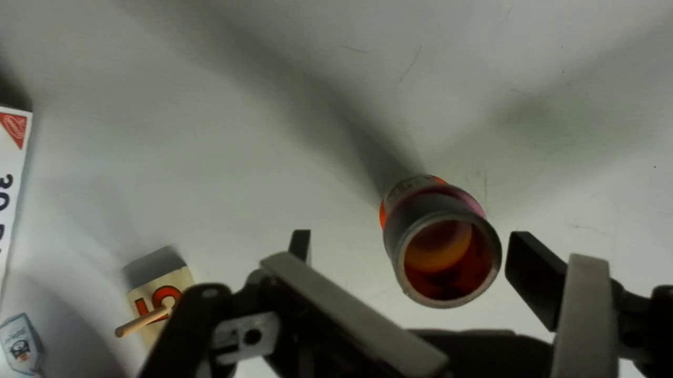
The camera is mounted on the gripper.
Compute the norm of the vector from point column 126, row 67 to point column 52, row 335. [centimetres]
24.2 cm.
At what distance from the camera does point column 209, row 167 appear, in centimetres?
31.7 cm.
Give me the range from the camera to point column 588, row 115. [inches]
10.9 in.
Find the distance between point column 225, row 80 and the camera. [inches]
12.4 in.
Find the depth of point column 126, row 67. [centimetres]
32.8 cm.
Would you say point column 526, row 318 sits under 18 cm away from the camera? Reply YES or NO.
NO.
